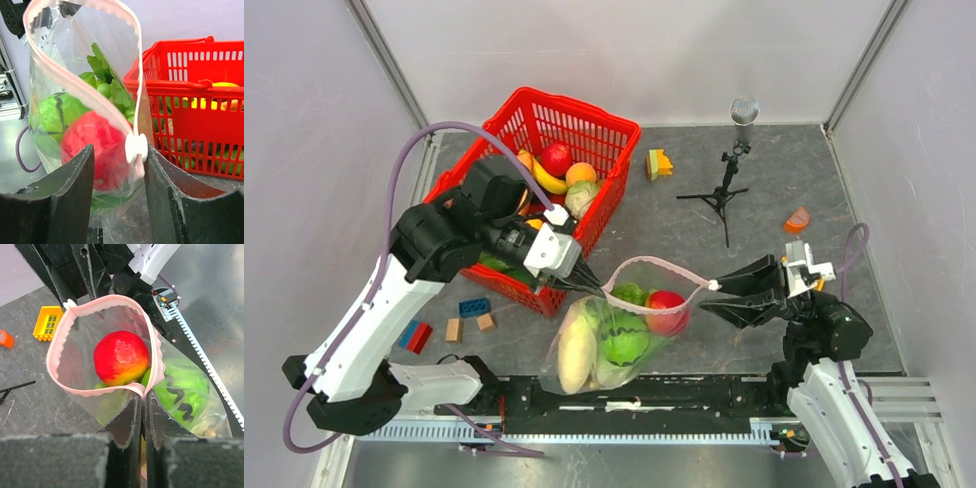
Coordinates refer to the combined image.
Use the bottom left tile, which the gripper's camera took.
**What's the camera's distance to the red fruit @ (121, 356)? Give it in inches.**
The red fruit @ (121, 356) sits about 6.7 inches away.

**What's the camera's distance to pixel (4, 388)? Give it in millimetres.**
Around 594 millimetres.

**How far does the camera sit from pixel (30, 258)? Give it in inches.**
Maybe 11.0 inches.

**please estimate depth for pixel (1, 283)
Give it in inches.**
Somewhere near 29.7 inches.

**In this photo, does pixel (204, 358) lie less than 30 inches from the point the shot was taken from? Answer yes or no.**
Yes.

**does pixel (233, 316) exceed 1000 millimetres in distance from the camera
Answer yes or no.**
No.

